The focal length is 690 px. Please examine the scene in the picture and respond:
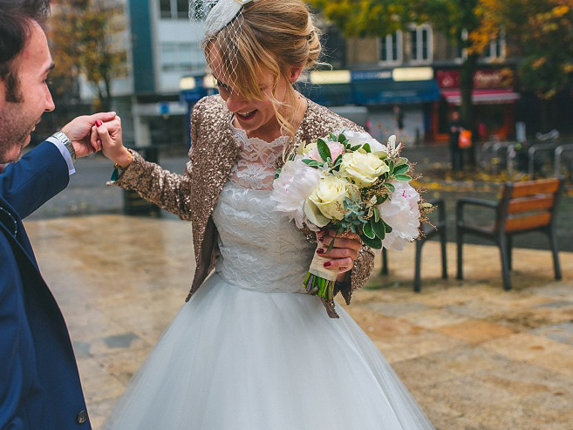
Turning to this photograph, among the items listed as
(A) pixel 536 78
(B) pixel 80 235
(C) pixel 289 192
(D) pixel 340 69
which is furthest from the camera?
(D) pixel 340 69

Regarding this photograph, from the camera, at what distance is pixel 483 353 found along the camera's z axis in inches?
196

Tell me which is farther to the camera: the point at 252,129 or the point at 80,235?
the point at 80,235

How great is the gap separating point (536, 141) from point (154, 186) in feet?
98.7

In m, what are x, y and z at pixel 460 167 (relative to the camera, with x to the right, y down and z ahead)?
(5.05, -1.39, 20.50)

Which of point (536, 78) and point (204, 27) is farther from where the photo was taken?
point (536, 78)

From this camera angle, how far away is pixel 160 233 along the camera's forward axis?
1067 cm

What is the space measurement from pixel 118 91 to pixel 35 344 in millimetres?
47426

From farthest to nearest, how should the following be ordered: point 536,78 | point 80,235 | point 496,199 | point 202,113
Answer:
point 536,78 > point 496,199 > point 80,235 > point 202,113

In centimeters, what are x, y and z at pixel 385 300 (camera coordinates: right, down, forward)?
(91, 80, 646)

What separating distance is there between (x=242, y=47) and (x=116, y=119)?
1.89 ft

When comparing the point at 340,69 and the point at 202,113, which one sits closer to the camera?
the point at 202,113

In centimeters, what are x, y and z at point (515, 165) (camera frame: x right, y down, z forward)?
(599, -130, 1849)

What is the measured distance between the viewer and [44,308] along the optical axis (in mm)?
1472

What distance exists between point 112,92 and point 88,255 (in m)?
40.2

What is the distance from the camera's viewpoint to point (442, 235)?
7250mm

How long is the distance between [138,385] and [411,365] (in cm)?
268

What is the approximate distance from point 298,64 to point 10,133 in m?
1.18

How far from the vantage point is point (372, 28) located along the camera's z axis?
19.6 metres

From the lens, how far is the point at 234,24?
2.21m

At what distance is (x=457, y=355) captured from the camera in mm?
4942

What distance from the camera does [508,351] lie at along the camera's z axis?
500 cm

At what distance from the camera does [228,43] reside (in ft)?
7.28
